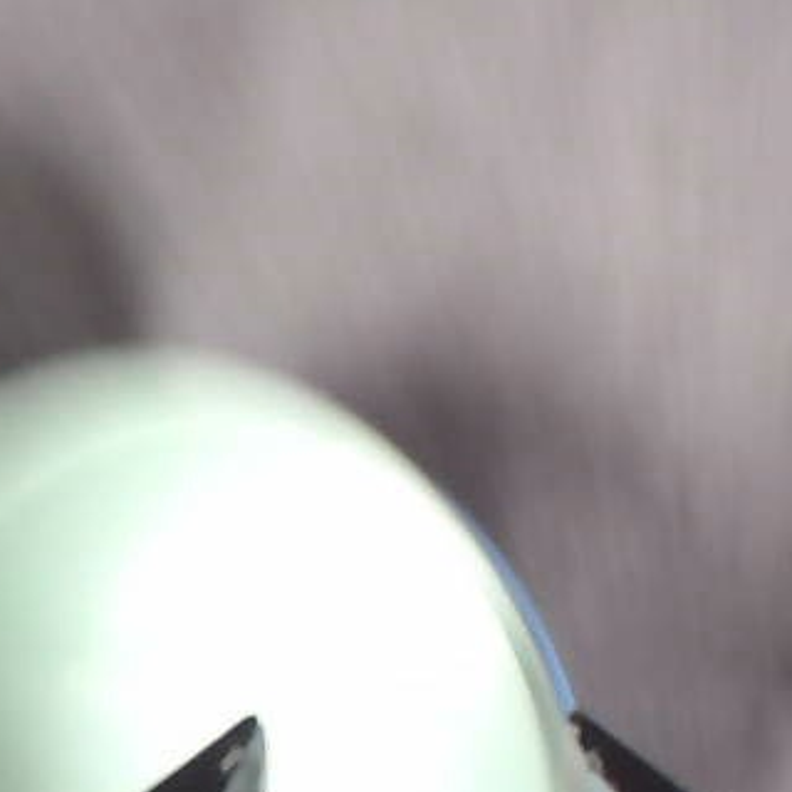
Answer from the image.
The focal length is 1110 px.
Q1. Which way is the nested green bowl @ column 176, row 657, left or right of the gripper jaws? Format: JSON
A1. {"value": "left"}

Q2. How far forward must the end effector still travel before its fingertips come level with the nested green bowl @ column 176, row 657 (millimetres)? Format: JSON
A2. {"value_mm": 90}

